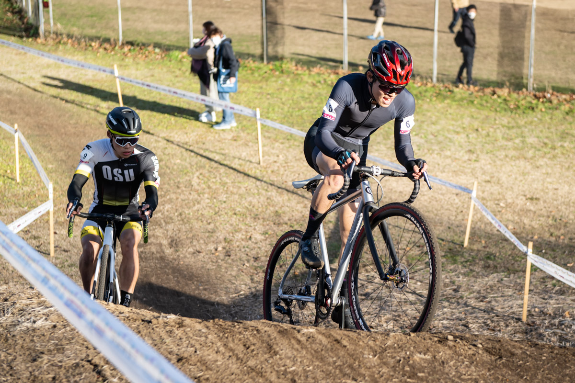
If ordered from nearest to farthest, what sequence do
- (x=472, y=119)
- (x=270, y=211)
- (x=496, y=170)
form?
(x=270, y=211) → (x=496, y=170) → (x=472, y=119)

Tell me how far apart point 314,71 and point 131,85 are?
22.0ft

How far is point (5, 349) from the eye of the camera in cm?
378

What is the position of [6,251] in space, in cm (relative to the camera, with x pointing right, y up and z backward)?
(-164, -35, -312)

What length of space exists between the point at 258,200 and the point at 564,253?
5416mm

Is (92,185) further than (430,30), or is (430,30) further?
(430,30)

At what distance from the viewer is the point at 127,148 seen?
5738mm

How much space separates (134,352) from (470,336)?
10.5 feet

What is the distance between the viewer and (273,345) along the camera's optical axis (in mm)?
4078

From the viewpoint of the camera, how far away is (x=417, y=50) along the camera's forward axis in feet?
74.8

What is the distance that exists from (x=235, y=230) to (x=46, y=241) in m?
3.02

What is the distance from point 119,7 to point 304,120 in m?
10.3

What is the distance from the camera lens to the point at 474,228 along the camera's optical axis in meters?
9.65

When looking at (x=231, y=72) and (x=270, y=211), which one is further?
(x=231, y=72)

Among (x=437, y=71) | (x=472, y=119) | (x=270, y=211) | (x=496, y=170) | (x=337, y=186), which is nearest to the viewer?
(x=337, y=186)

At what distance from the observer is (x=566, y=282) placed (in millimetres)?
5523

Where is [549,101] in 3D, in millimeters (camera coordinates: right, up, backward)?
(8504, 2912, -17250)

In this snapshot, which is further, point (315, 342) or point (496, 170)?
point (496, 170)

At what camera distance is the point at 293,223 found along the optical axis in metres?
9.59

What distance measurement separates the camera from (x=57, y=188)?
33.2ft

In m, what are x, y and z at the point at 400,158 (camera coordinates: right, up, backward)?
(1.02, 0.29, -4.78)

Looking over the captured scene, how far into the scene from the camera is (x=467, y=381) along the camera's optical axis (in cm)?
369

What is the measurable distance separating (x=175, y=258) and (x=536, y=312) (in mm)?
5123
